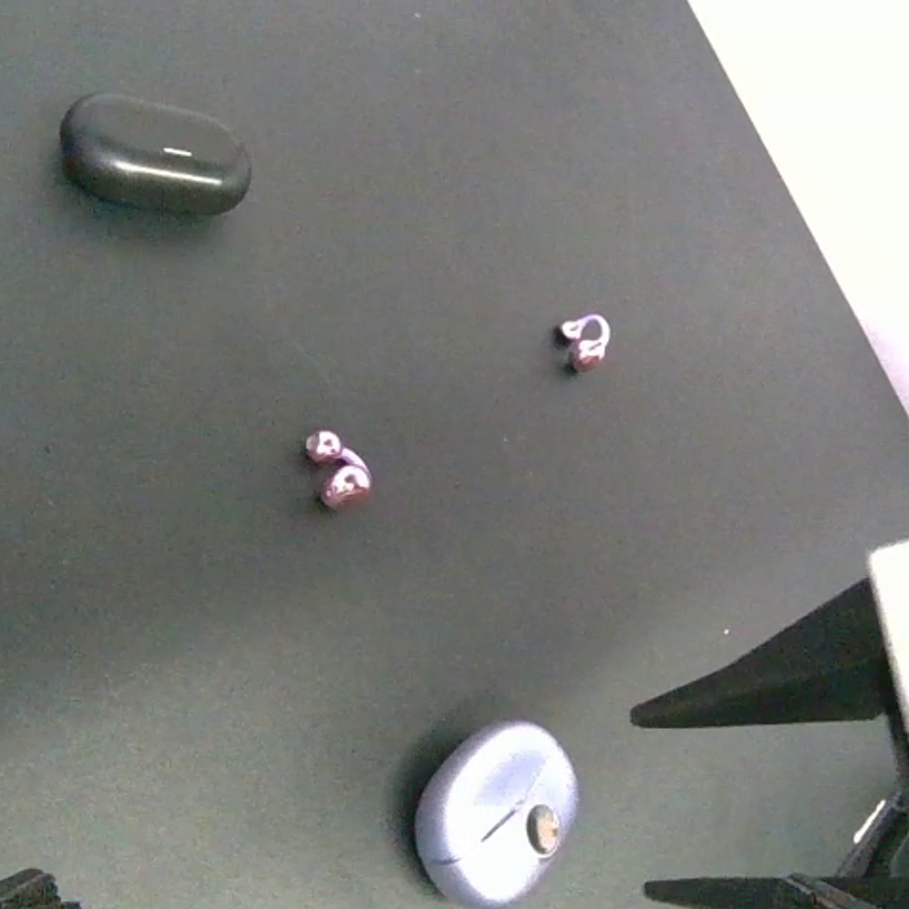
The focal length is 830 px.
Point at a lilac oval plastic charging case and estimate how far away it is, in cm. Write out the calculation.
Position in the image: (495, 812)
Opposite edges: (440, 770), (554, 858)
Apparent size = sqrt((554 - 440)^2 + (858 - 770)^2) = 144 px
Physical size: about 4.6 cm
Depth = focal length * physical size / apparent size = 830 * 4.6 / 144 = 26.5 cm
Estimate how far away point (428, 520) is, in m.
0.317
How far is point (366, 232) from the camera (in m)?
0.358
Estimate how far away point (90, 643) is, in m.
0.227
